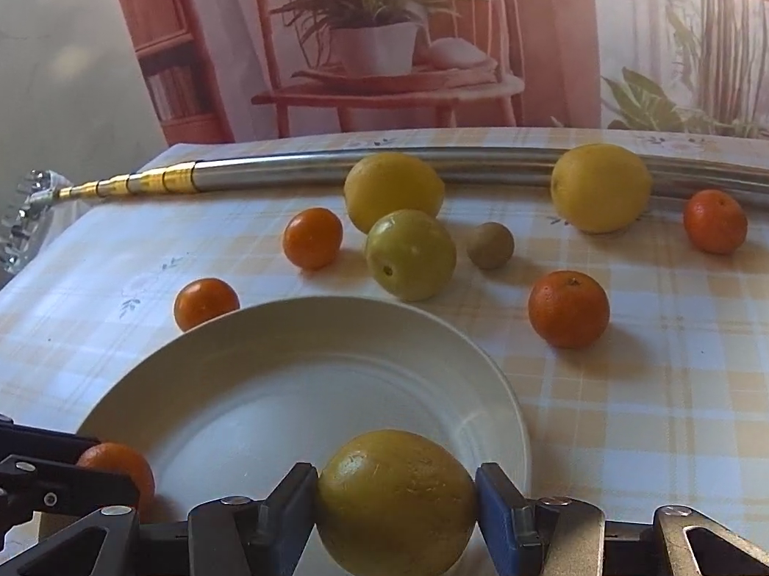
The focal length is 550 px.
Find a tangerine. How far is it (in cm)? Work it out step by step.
Location: (567, 303)
Endpoints: (569, 270), (569, 348)
Size in the image = 348 − 270 = 78 px
Physical size ≈ 3.5 cm
Depth = focal length × physical size / size in the image = 550 × 3.5 / 78 = 24.7 cm
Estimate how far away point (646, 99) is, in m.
0.643
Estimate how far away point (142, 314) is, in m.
0.340
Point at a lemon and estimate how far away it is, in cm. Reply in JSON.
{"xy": [599, 186], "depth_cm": 28.7}
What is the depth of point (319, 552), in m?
0.188
